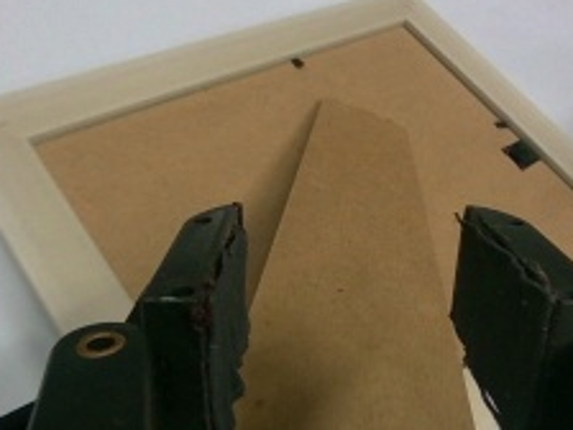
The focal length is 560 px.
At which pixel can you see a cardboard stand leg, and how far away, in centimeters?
(361, 259), 19.5 centimeters

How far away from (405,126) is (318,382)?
0.454 ft

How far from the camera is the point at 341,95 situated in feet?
0.855

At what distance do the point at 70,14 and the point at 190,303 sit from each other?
0.799 feet

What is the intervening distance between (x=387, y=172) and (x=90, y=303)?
4.84 inches

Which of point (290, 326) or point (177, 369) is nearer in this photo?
point (177, 369)

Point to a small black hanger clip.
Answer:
(523,152)

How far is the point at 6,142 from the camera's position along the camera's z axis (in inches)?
7.84

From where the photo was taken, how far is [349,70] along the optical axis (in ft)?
0.892

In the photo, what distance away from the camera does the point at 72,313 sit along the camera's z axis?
17.0cm

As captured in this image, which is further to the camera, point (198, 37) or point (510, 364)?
point (198, 37)

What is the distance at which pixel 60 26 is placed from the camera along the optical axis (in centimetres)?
26.6

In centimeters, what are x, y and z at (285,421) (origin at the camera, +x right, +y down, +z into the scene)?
(0.0, 6.1, 16.1)

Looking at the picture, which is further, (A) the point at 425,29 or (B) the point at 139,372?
(A) the point at 425,29

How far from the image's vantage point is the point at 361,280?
19.0 cm

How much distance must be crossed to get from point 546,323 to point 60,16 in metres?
0.266

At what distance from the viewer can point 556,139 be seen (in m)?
0.276

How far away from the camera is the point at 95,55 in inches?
10.30

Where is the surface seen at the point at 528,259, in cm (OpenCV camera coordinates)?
(3.7, 0.7, 8.4)
